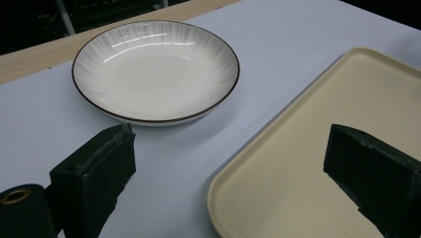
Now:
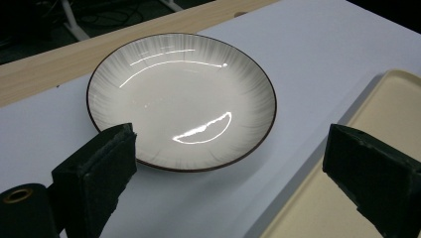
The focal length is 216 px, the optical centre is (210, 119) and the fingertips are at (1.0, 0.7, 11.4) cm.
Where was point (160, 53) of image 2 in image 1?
[140, 37]
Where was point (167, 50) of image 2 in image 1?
[146, 34]
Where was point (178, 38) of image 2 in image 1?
[156, 24]
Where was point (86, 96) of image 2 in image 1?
[72, 68]
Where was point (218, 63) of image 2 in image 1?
[193, 45]
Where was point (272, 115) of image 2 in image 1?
[234, 82]
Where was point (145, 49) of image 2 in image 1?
[126, 34]
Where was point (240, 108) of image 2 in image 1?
[211, 80]
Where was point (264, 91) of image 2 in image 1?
[231, 64]
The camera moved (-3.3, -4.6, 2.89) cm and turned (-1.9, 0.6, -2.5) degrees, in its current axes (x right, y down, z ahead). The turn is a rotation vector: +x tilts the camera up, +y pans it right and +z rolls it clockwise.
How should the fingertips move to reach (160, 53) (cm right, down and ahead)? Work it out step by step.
Same point in image 1: (140, 37)
Lens distortion: small
Without the rotation = (140, 37) rotated by (1.9, -0.6, 2.5) degrees = (140, 25)
Parallax in y = 25 − 53 = -28 px
Pixels from centre = 25 − 119 = -94 px
Depth = (focal length × move down − pixels from centre × move ahead) ÷ parallax = (216 × (-4.6) − (-94) × 2.89) ÷ (-28) = (-993.6 − (-271.66)) ÷ (-28) = -721.94 ÷ (-28) = 25.8 cm
Right of the camera = (x − centre x) × depth ÷ focal length = (160 − 210) × 25.8 ÷ 216 = -6.0 cm
Down from the camera = (y − centre y) × depth ÷ focal length = (53 − 119) × 25.8 ÷ 216 = -7.9 cm
From the fingertips = (right, down, depth) − fingertips = (-6.0, -7.9, 25.8) − (1.0, 0.7, 11.4) = (-7.0, -8.6, 14.4) cm
If I closed now, would that point be between the fingertips? no
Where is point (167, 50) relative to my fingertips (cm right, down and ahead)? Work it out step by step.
Same point in image 1: (146, 34)
Lens distortion: small
Without the rotation = (146, 34) rotated by (1.9, -0.6, 2.5) degrees = (147, 23)
Parallax in y = 23 − 50 = -27 px
Pixels from centre = 23 − 119 = -96 px
Depth = (focal length × move down − pixels from centre × move ahead) ÷ parallax = (216 × (-4.6) − (-96) × 2.89) ÷ (-27) = (-993.6 − (-277.44)) ÷ (-27) = -716.16 ÷ (-27) = 26.5 cm
Right of the camera = (x − centre x) × depth ÷ focal length = (167 − 210) × 26.5 ÷ 216 = -5.3 cm
Down from the camera = (y − centre y) × depth ÷ focal length = (50 − 119) × 26.5 ÷ 216 = -8.5 cm
From the fingertips = (right, down, depth) − fingertips = (-5.3, -8.5, 26.5) − (1.0, 0.7, 11.4) = (-6.3, -9.2, 15.1) cm
If I closed now, would that point be between the fingertips? no
